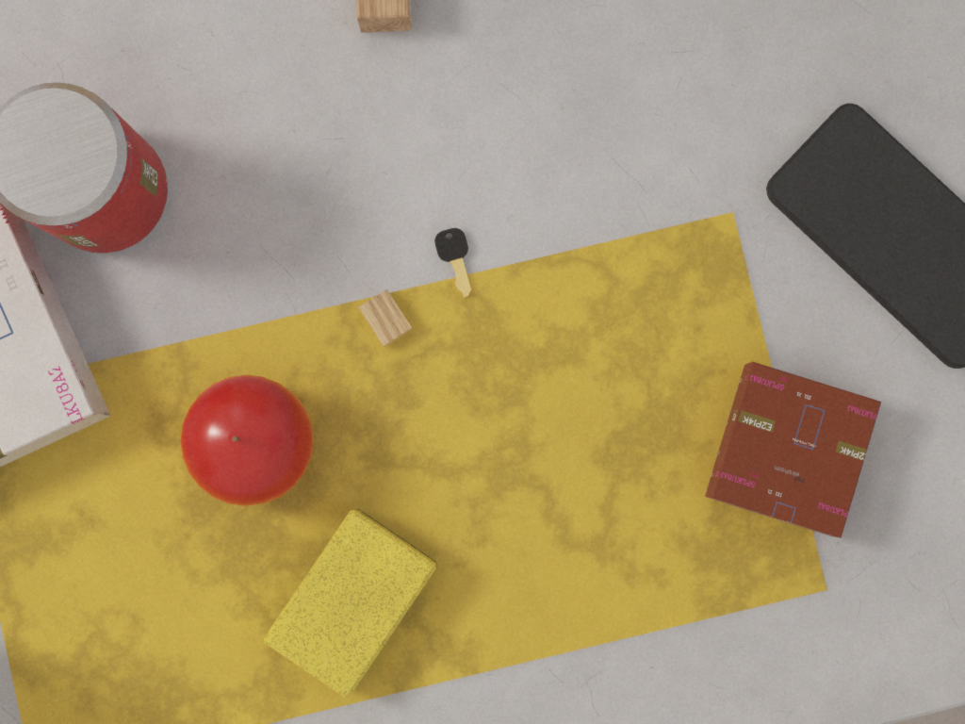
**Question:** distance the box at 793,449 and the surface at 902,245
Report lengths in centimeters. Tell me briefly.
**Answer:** Looks like 13.7 cm.

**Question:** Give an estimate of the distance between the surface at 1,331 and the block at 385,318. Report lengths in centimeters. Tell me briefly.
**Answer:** Roughly 21.2 cm in a straight line.

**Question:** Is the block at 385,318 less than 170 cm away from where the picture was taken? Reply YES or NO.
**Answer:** YES

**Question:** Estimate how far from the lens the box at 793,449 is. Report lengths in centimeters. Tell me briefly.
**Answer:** It's 85.1 cm away.

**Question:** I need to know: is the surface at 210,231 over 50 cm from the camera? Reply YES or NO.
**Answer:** YES

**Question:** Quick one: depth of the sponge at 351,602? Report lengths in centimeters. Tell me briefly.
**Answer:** It's 84.6 cm away.

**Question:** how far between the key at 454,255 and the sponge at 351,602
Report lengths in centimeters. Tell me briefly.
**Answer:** I'd say 20.5 cm.

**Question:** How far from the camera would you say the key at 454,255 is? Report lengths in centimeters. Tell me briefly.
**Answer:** Close to 88.3 cm.

